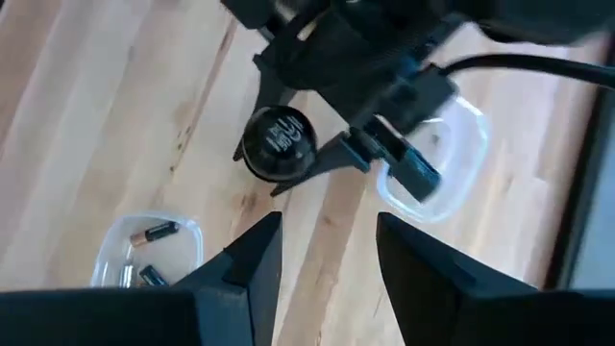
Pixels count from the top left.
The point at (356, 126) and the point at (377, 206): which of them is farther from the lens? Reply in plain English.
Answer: Of the point at (356, 126) and the point at (377, 206), the one with the larger depth is the point at (377, 206).
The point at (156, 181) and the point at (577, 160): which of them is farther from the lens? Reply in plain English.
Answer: Of the point at (156, 181) and the point at (577, 160), the one with the larger depth is the point at (577, 160).
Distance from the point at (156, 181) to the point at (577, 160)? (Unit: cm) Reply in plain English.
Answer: The point at (156, 181) lies at a distance from the point at (577, 160) of about 55.3 cm.
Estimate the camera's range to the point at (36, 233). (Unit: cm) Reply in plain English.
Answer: The point at (36, 233) appears at a camera distance of 32.0 cm.
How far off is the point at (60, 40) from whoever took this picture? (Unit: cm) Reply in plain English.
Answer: The point at (60, 40) is at a depth of 34.3 cm.
